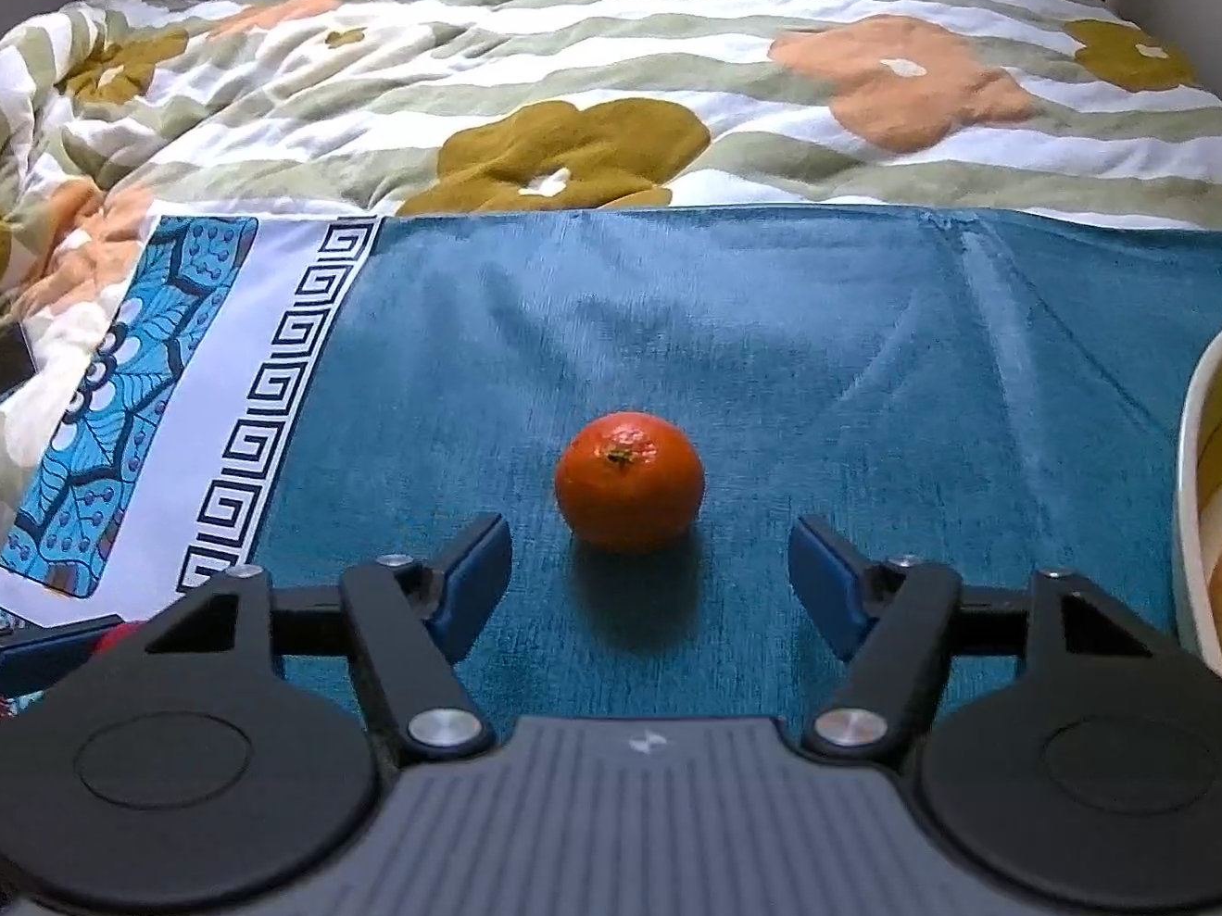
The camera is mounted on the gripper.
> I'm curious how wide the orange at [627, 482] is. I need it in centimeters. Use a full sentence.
The span of the orange at [627, 482] from edge to edge is 3.5 cm.
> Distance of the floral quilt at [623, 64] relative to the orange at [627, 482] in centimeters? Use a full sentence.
The straight-line distance between the orange at [627, 482] and the floral quilt at [623, 64] is 62.8 cm.
